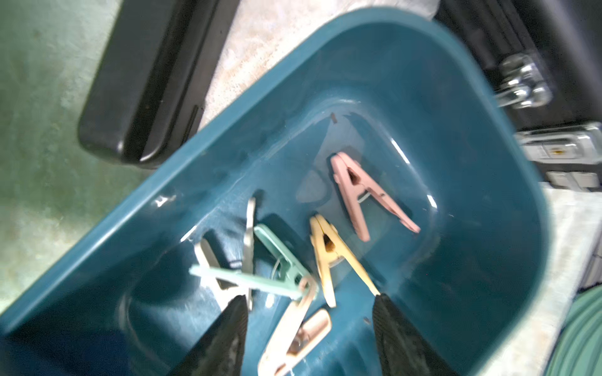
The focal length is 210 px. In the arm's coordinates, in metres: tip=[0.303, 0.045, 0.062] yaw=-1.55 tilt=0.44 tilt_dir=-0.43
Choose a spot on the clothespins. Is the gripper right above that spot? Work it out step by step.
Clothespins: at (329, 257)
Going straight down, the gripper lands at: (294, 264)
Error right in the picture ~ 0.025 m
Error up in the picture ~ 0.001 m
Picture right, in the arm's axes = (cos(yaw), sin(yaw)) = (cos(-1.55), sin(-1.55)) = (0.021, -1.000)
Picture up, in the arm's axes = (-sin(yaw), cos(yaw)) = (1.000, 0.021)
Move = error right * picture right + error up * picture up = 0.025 * (0.021, -1.000) + 0.001 * (1.000, 0.021) = (0.002, -0.025) m
New position = tip + move = (0.303, 0.045) + (0.002, -0.025) = (0.305, 0.020) m
Length of the move = sqrt(0.002**2 + (-0.025)**2) = 0.025 m
Lined up (within 0.02 m)? 0.025 >= 0.02, so no
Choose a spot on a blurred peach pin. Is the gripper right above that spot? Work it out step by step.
Blurred peach pin: at (297, 331)
Going straight down, the gripper lands at: (294, 264)
Error right in the picture ~ 0.003 m
Error up in the picture ~ -0.050 m
Picture right, in the arm's axes = (cos(yaw), sin(yaw)) = (cos(-1.55), sin(-1.55)) = (0.021, -1.000)
Picture up, in the arm's axes = (-sin(yaw), cos(yaw)) = (1.000, 0.021)
Move = error right * picture right + error up * picture up = 0.003 * (0.021, -1.000) + (-0.050) * (1.000, 0.021) = (-0.050, -0.004) m
New position = tip + move = (0.303, 0.045) + (-0.050, -0.004) = (0.253, 0.041) m
Length of the move = sqrt((-0.050)**2 + (-0.004)**2) = 0.050 m
Lined up (within 0.02 m)? 0.050 >= 0.02, so no
